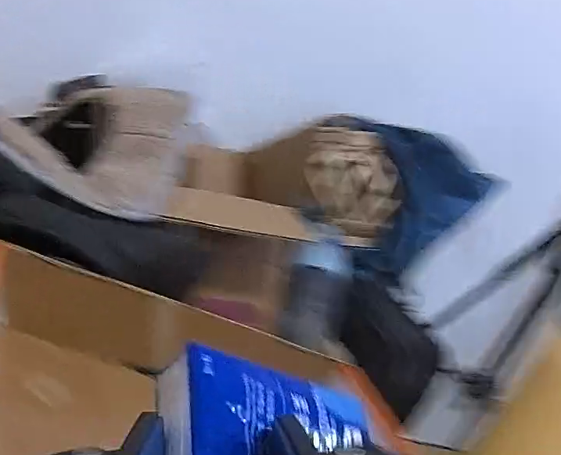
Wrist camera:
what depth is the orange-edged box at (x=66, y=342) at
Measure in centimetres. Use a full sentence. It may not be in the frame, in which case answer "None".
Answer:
The image puts the orange-edged box at (x=66, y=342) at a depth of 42.5 cm.
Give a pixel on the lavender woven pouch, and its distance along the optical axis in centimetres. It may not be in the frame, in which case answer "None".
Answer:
None
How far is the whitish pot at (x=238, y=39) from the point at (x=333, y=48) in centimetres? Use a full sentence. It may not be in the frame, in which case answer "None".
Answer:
None
